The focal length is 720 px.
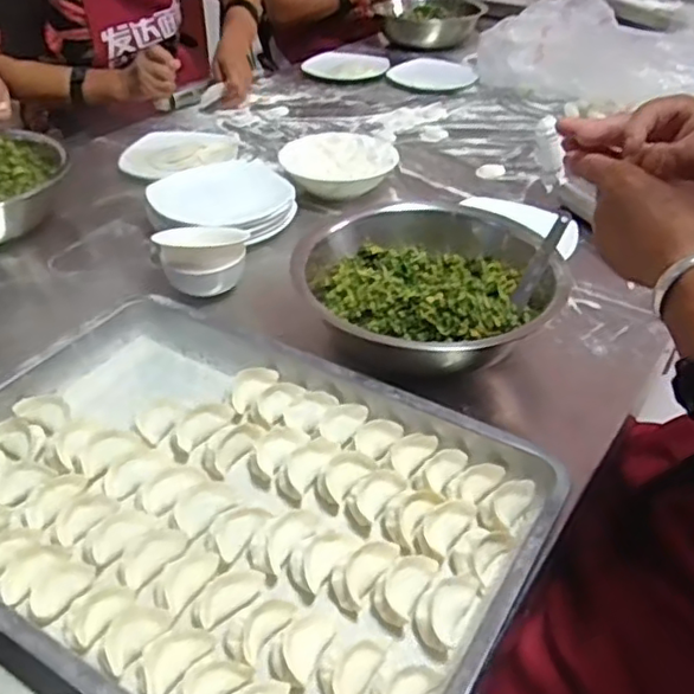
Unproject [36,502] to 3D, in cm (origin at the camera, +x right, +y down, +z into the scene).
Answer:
(-25.3, 12.7, 58.3)

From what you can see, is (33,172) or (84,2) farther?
(84,2)

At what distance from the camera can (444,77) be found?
1548 mm

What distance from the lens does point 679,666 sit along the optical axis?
527mm

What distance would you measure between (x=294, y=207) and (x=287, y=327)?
261 mm

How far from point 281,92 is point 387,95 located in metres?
0.218

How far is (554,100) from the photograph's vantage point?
1.423 m

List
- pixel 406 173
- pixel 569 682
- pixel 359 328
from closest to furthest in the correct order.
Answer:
pixel 569 682
pixel 359 328
pixel 406 173

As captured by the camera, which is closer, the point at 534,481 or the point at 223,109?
the point at 534,481

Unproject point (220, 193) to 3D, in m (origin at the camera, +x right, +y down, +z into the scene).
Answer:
(-0.172, -0.209, 0.979)

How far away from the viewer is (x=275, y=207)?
969 millimetres

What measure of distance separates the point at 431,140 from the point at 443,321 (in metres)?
0.658

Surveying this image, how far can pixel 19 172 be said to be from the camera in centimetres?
97.4

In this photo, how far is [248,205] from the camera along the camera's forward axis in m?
0.972

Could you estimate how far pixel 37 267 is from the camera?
1.037 metres

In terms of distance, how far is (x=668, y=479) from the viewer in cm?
64.7

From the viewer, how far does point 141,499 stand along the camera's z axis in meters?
0.587

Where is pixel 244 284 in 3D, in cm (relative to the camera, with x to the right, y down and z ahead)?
(-12.8, -7.7, 89.5)

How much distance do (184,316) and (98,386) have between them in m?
0.110

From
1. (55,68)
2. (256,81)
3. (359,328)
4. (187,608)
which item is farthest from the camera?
(256,81)

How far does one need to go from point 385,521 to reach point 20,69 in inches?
46.12

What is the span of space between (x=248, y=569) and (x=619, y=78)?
3.916 feet
